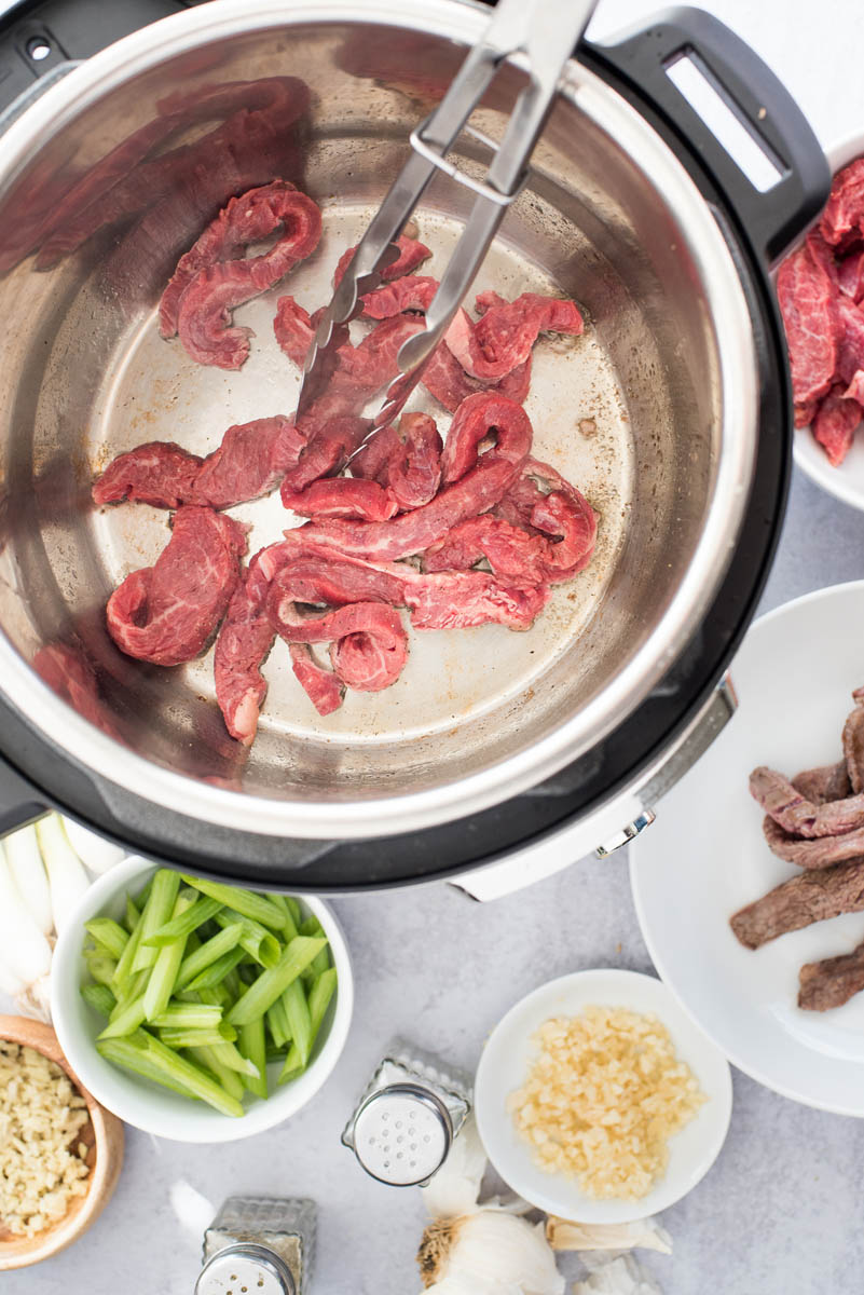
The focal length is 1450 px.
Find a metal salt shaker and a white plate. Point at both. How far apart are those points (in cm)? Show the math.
Metal salt shaker: at (408, 1116), depth ≈ 53.3 cm
White plate: at (513, 1074), depth ≈ 56.1 cm
Gap across the image ≈ 4.1 cm
Depth gap = 56.1 − 53.3 = 2.8 cm
Distance = √(gap across the image² + depth gap²) = √(4.1² + 2.8²) = 5.0 cm
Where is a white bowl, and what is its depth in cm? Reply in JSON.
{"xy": [149, 1094], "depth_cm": 54.8}
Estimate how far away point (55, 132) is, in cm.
43.5
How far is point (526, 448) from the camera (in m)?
0.514
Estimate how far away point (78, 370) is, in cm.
51.7
